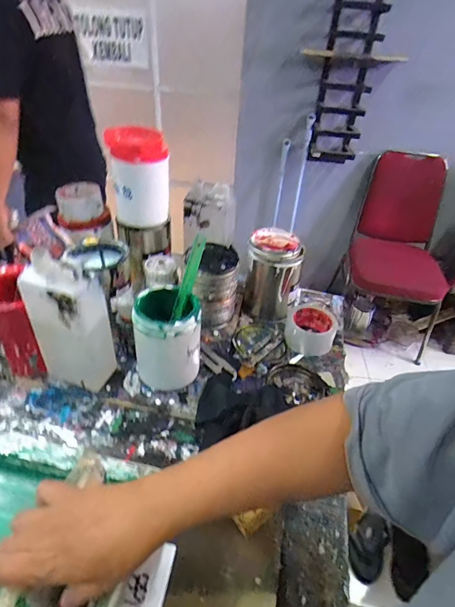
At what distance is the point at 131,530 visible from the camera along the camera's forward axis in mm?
325

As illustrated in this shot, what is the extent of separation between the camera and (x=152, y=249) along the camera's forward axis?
0.791 meters

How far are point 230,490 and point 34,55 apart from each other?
1.272m

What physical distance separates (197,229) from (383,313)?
5.437 ft

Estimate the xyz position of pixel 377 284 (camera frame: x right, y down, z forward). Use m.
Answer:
(0.741, -0.095, 1.906)

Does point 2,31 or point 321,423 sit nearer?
point 321,423

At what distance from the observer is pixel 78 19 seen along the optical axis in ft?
5.709

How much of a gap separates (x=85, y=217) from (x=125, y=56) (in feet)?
4.916

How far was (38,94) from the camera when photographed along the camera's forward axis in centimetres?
116.6

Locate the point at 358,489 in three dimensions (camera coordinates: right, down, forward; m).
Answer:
(0.117, 0.166, 0.345)

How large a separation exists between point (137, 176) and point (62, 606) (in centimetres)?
59.8

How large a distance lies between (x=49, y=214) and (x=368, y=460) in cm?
64.9

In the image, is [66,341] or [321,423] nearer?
[321,423]

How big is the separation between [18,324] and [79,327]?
0.327 ft

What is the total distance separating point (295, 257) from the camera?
0.726 meters

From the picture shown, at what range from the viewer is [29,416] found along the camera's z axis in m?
0.584

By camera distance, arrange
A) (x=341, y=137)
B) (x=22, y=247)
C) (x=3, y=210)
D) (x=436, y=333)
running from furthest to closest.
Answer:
(x=436, y=333) > (x=341, y=137) > (x=3, y=210) > (x=22, y=247)

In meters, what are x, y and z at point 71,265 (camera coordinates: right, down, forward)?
(-0.199, -0.049, 0.494)

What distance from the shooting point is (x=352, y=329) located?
2041mm

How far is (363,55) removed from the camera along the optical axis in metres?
1.758

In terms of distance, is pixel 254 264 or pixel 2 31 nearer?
pixel 254 264

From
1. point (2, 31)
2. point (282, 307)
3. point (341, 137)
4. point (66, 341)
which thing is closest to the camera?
point (66, 341)

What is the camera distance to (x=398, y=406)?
32.6cm
